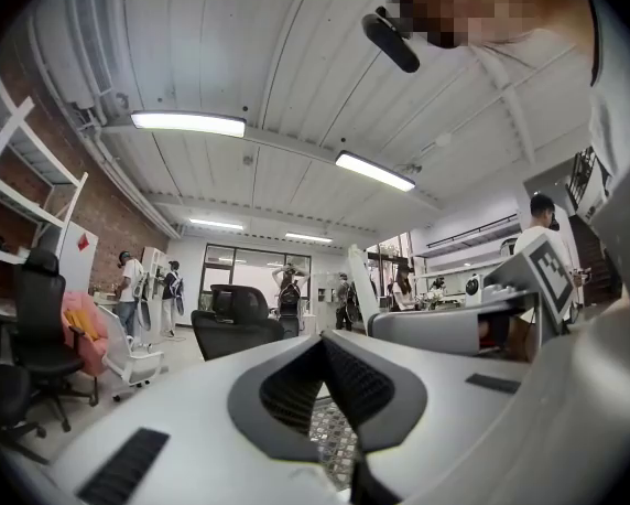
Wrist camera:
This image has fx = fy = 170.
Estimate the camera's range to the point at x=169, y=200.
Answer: 2.46 m
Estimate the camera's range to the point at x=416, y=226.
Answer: 3.73 m
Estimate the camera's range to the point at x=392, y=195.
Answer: 2.62 m
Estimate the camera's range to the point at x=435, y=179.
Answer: 2.08 m
